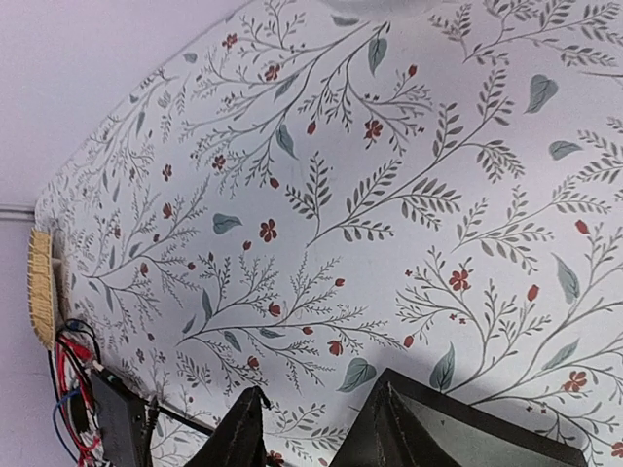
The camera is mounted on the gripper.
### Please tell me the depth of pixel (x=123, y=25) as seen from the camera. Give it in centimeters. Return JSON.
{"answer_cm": 25.2}

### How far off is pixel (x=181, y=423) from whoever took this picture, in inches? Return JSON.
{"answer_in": 11.9}

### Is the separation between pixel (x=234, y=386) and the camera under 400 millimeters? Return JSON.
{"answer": true}

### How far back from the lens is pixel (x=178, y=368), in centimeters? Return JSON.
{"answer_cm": 30.1}

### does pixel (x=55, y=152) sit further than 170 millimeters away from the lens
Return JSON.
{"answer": true}

